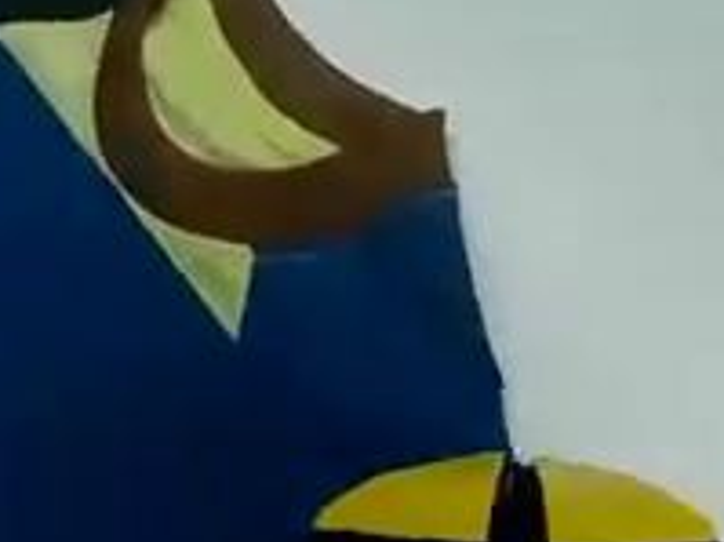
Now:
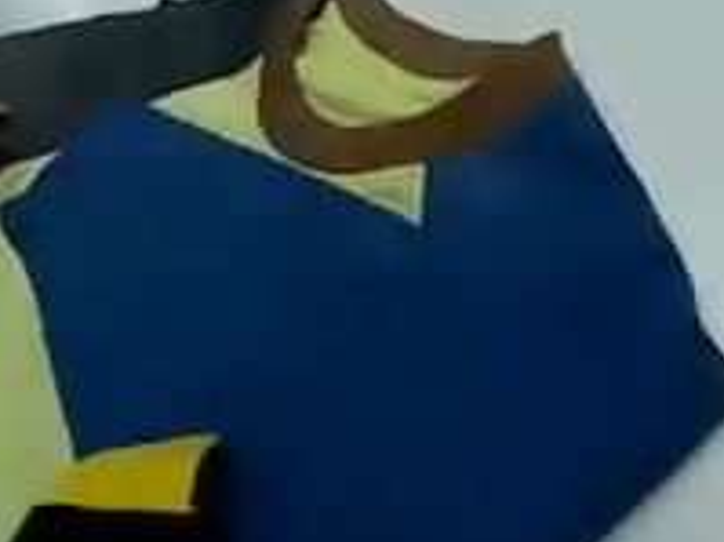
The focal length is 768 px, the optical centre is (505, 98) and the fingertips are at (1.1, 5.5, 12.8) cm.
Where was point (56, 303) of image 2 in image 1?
out of view
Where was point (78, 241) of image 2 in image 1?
out of view
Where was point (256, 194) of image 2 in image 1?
[77, 209]
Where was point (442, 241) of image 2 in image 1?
[258, 360]
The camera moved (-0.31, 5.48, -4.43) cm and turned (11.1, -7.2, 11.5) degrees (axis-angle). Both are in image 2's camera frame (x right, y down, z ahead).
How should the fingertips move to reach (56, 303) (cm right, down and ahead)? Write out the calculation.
Same point in image 1: out of view, so can't triangulate
Depth by eye ~ 23.5 cm
Right of the camera ~ -16.1 cm
Down from the camera ~ 7.4 cm
Offset = (right, down, depth) - fingertips = (-16.1, 7.4, 23.5) - (1.1, 5.5, 12.8) = (-17.2, 1.9, 10.7) cm
Would closing now pinch that exact spot? no
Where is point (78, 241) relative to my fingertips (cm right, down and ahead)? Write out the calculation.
Same point in image 1: out of view, so can't triangulate
Depth by eye ~ 25.3 cm
Right of the camera ~ -16.0 cm
Down from the camera ~ 5.4 cm
Offset = (right, down, depth) - fingertips = (-16.0, 5.4, 25.3) - (1.1, 5.5, 12.8) = (-17.1, -0.1, 12.5) cm
Would closing now pinch that exact spot? no
